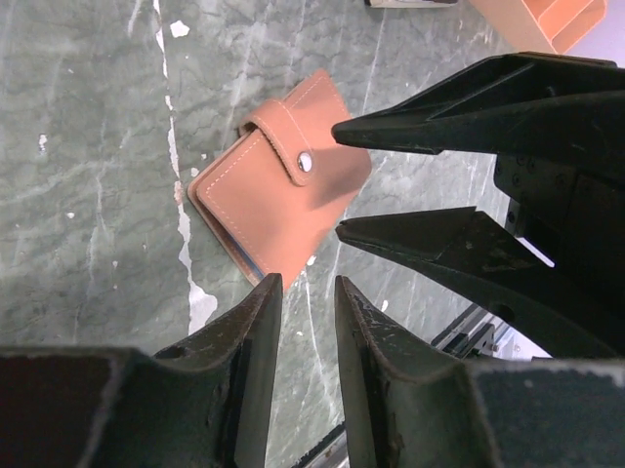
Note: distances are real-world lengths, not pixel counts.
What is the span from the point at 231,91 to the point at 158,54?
0.124 ft

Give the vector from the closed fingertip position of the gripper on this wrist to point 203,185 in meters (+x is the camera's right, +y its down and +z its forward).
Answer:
(-0.046, -0.040, 0.010)

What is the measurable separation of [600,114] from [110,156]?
160 millimetres

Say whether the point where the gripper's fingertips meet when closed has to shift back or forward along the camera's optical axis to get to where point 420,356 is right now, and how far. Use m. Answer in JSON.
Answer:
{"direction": "back", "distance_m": 0.072}

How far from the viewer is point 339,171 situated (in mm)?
218

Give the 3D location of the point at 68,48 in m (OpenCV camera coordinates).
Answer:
(-0.085, -0.066, 0.132)

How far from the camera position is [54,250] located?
13.5 centimetres

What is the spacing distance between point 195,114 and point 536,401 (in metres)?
0.171

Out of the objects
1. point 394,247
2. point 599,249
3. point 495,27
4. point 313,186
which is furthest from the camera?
point 495,27

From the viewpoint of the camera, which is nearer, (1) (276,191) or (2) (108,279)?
(2) (108,279)

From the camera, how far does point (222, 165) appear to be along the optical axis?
16.5 cm

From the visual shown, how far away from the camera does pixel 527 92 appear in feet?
0.469

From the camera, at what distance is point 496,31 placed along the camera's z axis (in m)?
0.456

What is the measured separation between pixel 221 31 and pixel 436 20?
24.1 centimetres

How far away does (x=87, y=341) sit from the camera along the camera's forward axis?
147 millimetres

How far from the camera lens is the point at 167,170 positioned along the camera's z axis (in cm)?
16.4

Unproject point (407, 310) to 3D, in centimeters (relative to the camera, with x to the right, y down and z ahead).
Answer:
(8.9, 6.8, 35.3)

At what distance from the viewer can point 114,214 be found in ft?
0.491

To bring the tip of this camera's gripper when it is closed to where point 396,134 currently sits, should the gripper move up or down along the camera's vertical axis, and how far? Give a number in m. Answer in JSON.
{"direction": "up", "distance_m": 0.057}

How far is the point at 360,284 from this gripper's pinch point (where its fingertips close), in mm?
144

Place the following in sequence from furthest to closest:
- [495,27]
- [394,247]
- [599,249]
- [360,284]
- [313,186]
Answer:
[495,27] > [360,284] > [313,186] > [394,247] > [599,249]

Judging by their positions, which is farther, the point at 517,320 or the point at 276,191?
the point at 276,191

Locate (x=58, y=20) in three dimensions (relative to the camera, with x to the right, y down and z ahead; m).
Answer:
(-0.086, -0.073, 0.129)

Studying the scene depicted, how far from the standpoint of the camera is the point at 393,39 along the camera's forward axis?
0.938 ft

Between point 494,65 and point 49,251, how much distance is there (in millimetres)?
184

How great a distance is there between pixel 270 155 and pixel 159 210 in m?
0.055
